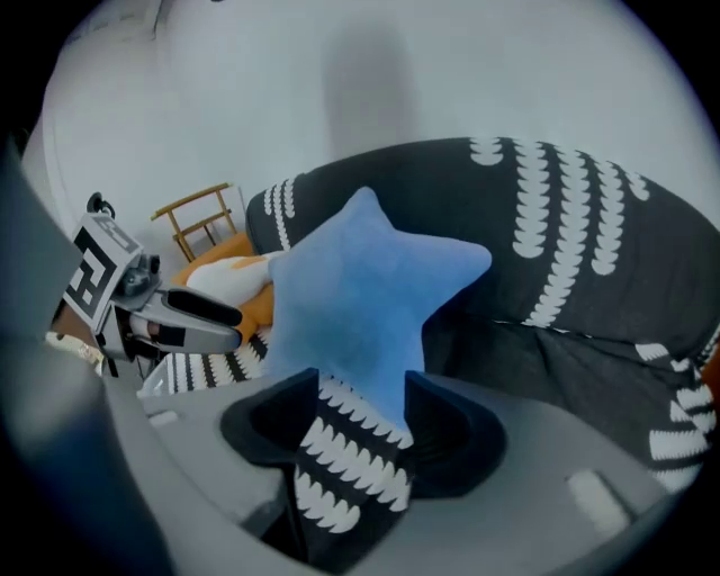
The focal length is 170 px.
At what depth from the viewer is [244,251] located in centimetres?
60.3

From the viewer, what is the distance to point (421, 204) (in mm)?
252

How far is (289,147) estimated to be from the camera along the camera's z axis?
38.0 centimetres

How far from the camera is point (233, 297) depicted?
30.4 centimetres

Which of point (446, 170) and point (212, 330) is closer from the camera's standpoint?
point (212, 330)

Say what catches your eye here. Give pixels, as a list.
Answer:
- star (360,297)

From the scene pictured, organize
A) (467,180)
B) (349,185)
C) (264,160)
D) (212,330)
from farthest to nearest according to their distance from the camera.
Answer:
(264,160) > (349,185) > (467,180) > (212,330)

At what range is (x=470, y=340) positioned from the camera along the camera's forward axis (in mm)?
250

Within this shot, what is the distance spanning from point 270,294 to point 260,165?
19.52 inches

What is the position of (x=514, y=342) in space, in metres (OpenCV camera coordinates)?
(0.254, 0.089, 0.218)

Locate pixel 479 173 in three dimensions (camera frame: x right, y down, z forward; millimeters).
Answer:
(171, -165, 188)

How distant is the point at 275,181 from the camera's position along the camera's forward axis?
490 millimetres

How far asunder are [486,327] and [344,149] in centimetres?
46.7

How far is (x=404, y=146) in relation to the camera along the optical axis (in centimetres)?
23.7

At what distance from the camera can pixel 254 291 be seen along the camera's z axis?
325 millimetres

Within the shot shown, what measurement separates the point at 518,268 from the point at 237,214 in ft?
3.70

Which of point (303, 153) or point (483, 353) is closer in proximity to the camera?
point (483, 353)

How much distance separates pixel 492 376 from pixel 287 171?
2.236 feet
